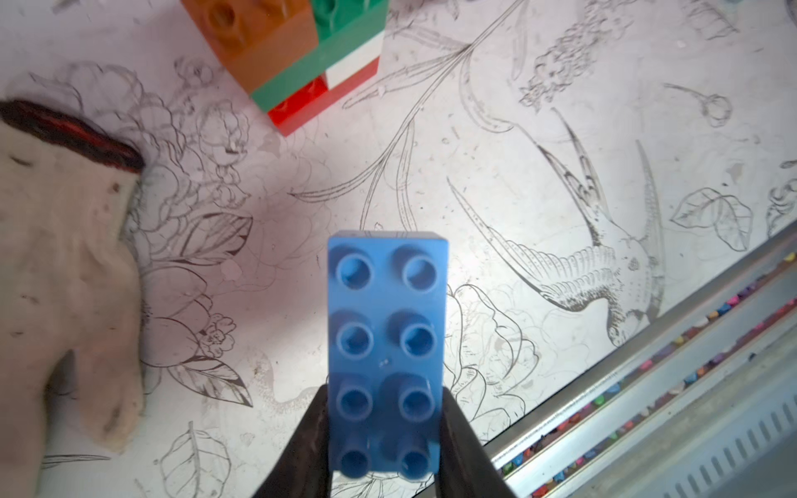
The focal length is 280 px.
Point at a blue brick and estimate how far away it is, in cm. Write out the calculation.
Position in the image: (388, 268)
Endpoints: (384, 471), (388, 232)
Size in pixels = √((388 - 384)² + (471 - 232)²) = 239 px
Physical size ≈ 6.3 cm
Depth = focal length × physical size / size in pixels = 280 × 6.3 / 239 = 7.4 cm
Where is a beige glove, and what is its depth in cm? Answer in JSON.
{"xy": [70, 287], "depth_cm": 14.8}
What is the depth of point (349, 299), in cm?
7.6
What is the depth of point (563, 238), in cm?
18.6
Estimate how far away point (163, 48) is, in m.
0.150
